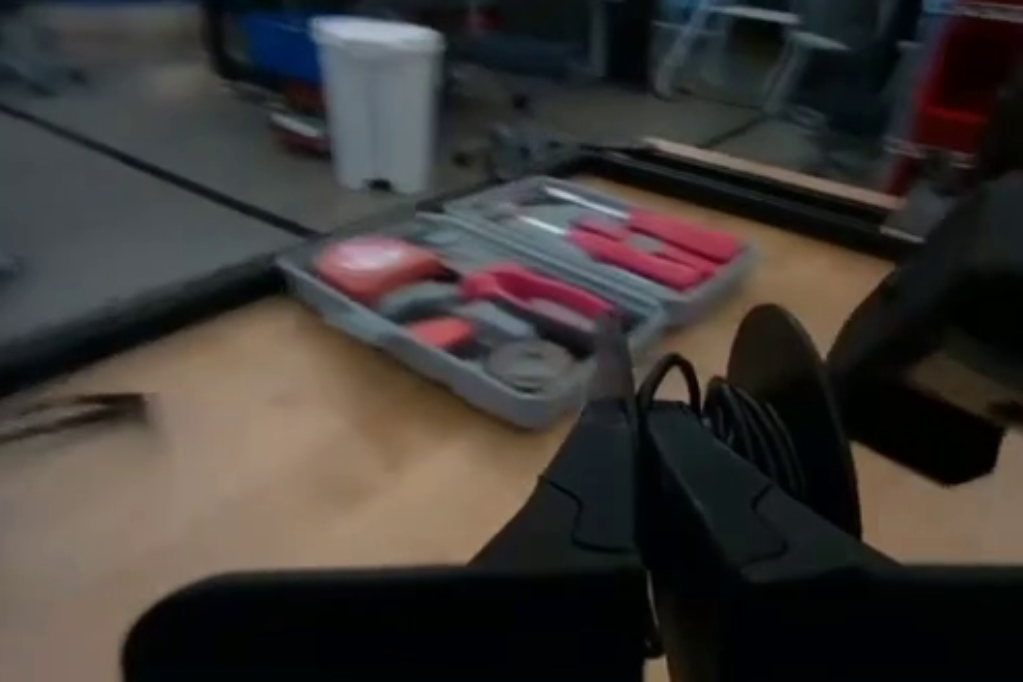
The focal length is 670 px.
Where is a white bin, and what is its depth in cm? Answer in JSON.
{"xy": [381, 54], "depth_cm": 236.8}
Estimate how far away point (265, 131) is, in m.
3.28
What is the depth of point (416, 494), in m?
0.27
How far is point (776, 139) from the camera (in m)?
3.37
